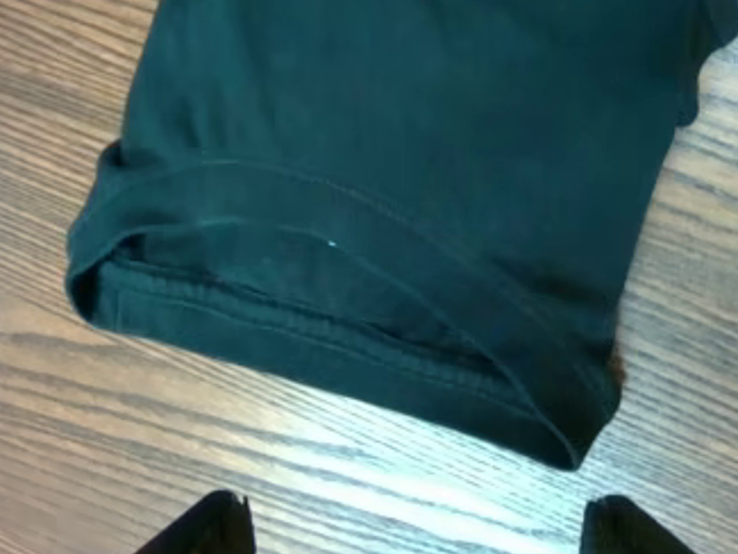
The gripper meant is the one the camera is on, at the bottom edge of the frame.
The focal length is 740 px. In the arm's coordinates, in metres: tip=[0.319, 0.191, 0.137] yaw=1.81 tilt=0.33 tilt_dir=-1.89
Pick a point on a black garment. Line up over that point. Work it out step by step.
Black garment: at (443, 19)
Going straight down, the gripper lands at: (540, 273)
Gap right in the picture ≈ -0.029 m
Gap up in the picture ≈ 0.071 m
Picture right, in the arm's axes = (cos(yaw), sin(yaw)) = (cos(1.81), sin(1.81)) = (-0.237, 0.972)
Picture up, in the arm's axes = (-sin(yaw), cos(yaw)) = (-0.972, -0.237)
Move = gap right × picture right + gap up × picture up = -0.029 × (-0.237, 0.972) + 0.071 × (-0.972, -0.237) = (-0.062, -0.045) m
Goal = tip + move = (0.319, 0.191) + (-0.062, -0.045) = (0.257, 0.146) m
Length of the move = √((-0.062)² + (-0.045)²) = 0.077 m
Lined up before moving (within 0.02 m)? 0.077 ≥ 0.02, so no
